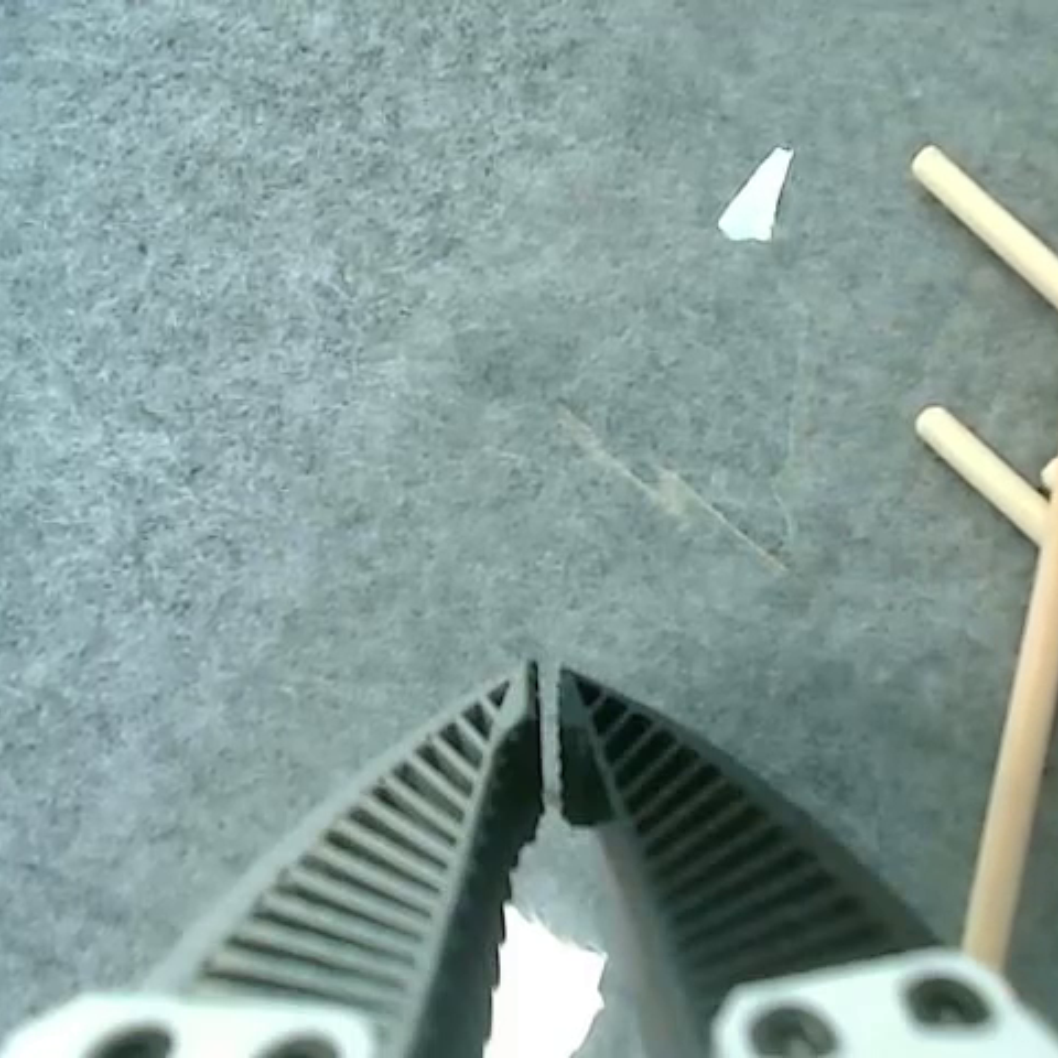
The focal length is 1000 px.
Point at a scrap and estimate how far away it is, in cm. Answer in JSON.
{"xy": [757, 192], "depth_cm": 15.0}
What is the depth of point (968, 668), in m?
0.140
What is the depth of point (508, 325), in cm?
15.2
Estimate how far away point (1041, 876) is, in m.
0.135
